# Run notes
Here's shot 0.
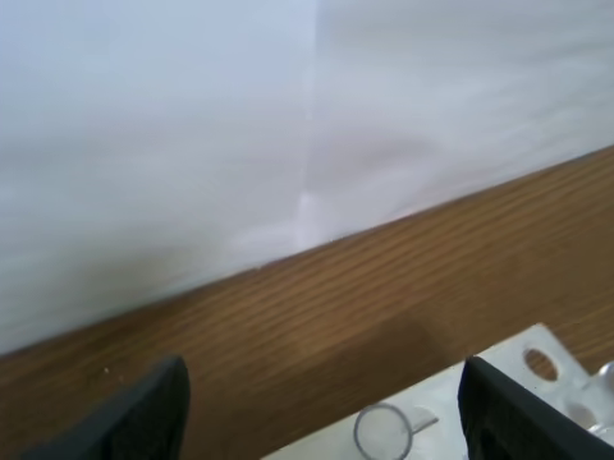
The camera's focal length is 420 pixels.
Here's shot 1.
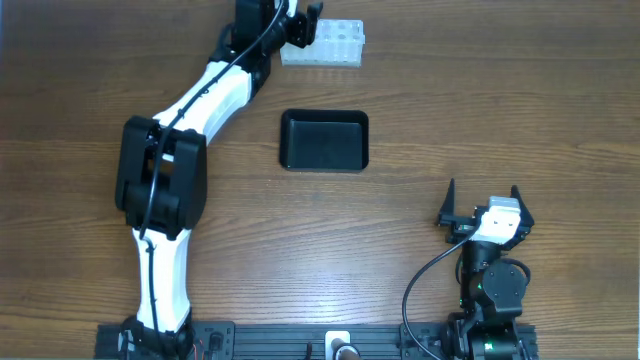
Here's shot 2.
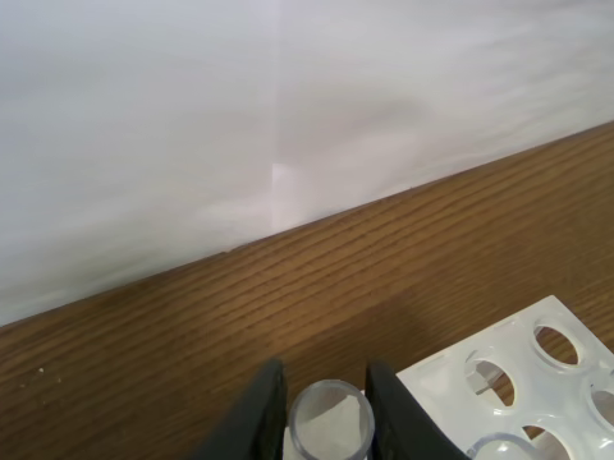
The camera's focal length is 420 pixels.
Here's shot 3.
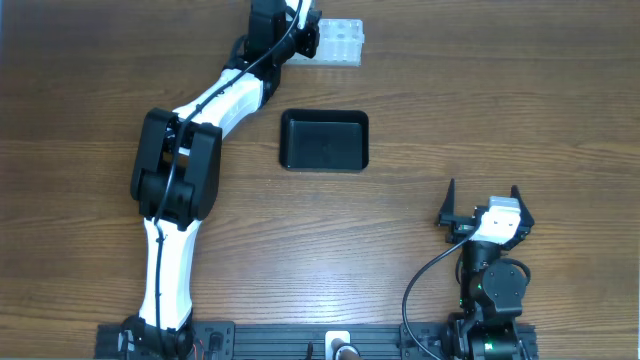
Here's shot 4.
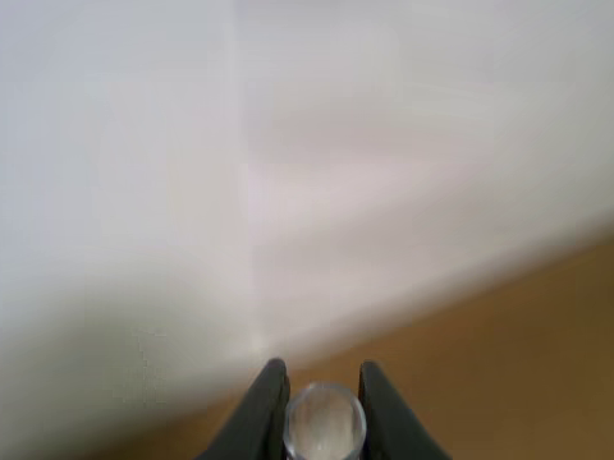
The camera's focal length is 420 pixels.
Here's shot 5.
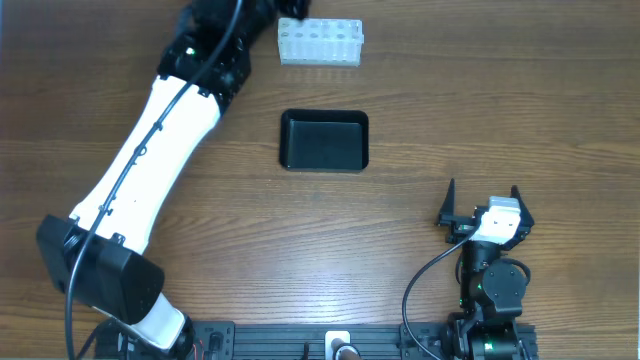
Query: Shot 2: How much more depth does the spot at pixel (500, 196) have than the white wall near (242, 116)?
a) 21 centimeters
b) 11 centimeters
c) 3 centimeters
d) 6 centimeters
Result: b
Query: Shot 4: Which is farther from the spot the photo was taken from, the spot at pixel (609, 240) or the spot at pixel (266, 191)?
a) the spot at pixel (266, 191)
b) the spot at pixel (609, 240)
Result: b
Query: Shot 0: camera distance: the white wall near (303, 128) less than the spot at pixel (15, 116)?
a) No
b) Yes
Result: a
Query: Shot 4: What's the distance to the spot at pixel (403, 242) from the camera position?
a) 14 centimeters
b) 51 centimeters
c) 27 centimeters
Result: b
